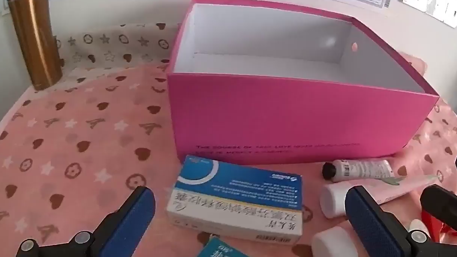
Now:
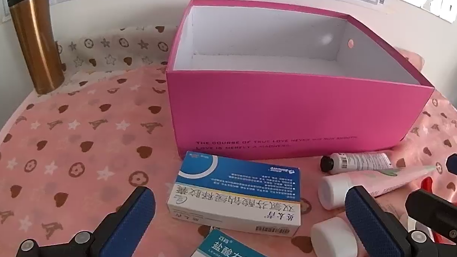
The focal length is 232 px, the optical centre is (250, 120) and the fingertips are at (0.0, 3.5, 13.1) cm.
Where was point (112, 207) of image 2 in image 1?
[111, 209]
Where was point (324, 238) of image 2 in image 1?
[325, 247]
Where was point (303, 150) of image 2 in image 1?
[305, 156]
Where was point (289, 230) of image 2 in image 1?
[290, 239]
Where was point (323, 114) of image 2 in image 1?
[326, 121]
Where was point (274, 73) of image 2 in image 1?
[277, 78]
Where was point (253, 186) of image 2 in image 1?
[254, 194]
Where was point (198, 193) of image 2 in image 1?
[198, 200]
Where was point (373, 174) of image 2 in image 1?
[375, 182]
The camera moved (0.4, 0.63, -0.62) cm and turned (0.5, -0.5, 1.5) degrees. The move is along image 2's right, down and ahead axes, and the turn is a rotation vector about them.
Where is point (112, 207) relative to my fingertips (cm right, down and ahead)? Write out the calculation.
Match in image 1: (111, 209)
Lens distortion: too large to triangulate
Depth by eye ≈ 17.3 cm
Right of the camera ≈ -12.4 cm
Down from the camera ≈ 7.9 cm
Offset = (right, down, depth) − fingertips = (-12.4, 7.9, 17.3) − (0.0, 3.5, 13.1) = (-12.4, 4.4, 4.2) cm
Between the fingers? no
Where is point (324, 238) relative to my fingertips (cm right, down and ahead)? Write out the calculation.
Match in image 1: (325, 247)
Lens distortion: too large to triangulate
Depth by eye ≈ 15.1 cm
Right of the camera ≈ 5.6 cm
Down from the camera ≈ 8.8 cm
Offset = (right, down, depth) − fingertips = (5.6, 8.8, 15.1) − (0.0, 3.5, 13.1) = (5.6, 5.3, 2.0) cm
Between the fingers? no
